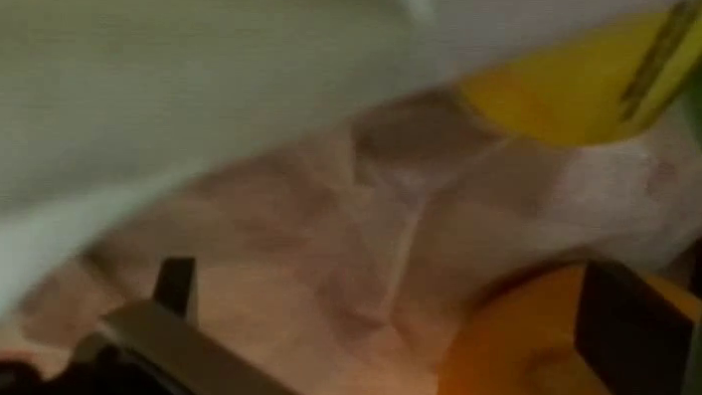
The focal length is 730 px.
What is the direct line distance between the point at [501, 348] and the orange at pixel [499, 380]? 0.8 cm
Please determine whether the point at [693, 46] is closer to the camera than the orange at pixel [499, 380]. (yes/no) yes
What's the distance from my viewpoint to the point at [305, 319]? 18.9 cm
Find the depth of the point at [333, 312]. 19.0 cm
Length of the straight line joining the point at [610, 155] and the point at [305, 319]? 8.2 cm
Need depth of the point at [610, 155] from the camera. 17.2 cm
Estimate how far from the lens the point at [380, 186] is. 16.4 cm
